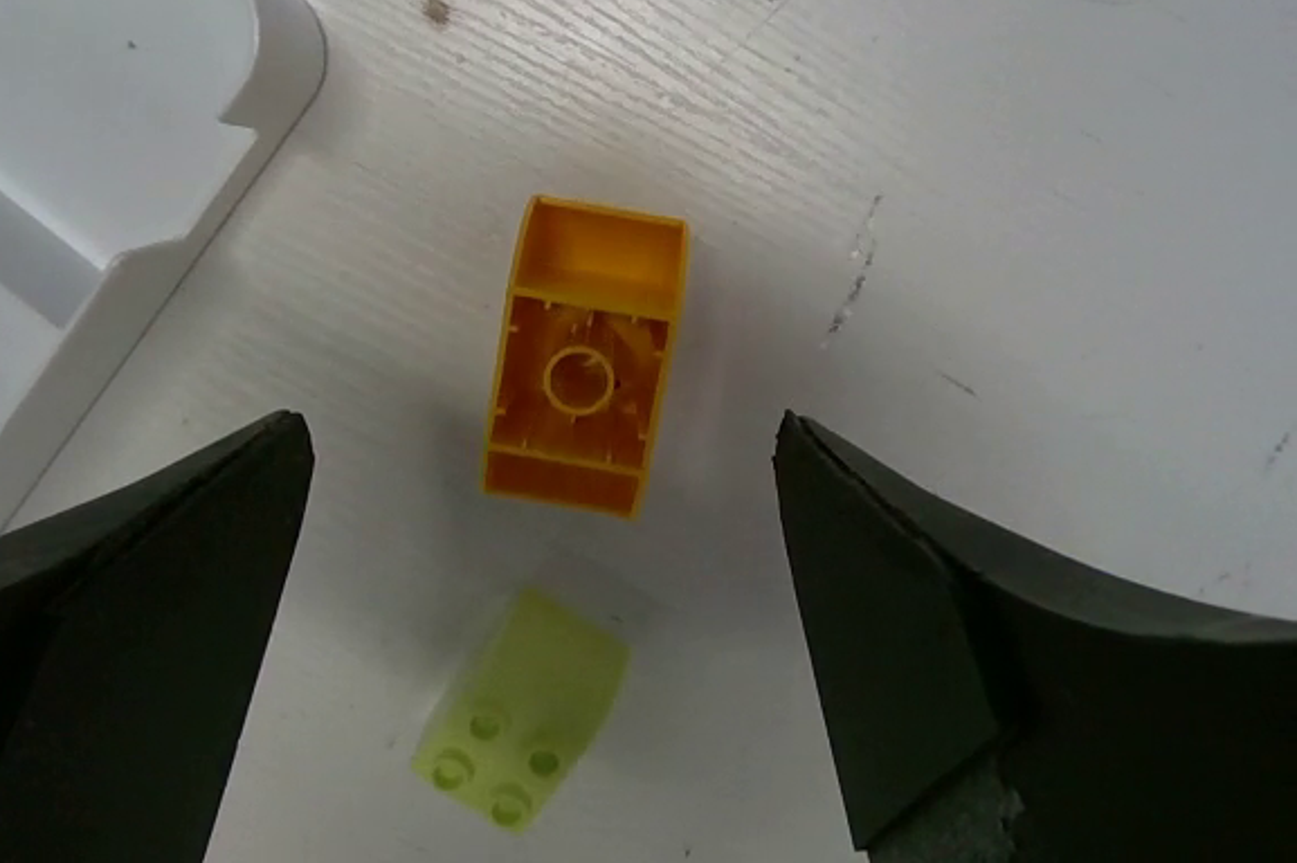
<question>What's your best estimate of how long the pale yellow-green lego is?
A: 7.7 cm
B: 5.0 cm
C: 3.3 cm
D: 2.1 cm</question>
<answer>B: 5.0 cm</answer>
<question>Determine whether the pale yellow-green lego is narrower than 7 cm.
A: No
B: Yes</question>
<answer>B: Yes</answer>
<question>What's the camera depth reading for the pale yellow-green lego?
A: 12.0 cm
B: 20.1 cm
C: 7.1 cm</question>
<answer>B: 20.1 cm</answer>
